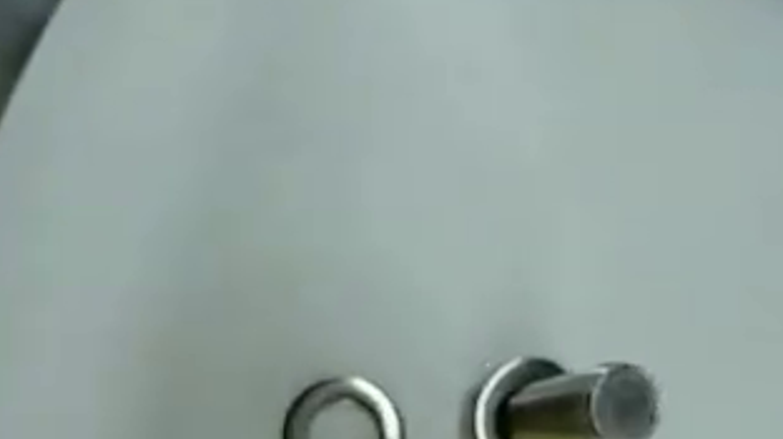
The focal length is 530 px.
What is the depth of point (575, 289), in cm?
16.8
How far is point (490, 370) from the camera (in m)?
0.158
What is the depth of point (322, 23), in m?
0.202
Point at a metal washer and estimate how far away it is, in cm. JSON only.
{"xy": [347, 390], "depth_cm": 15.4}
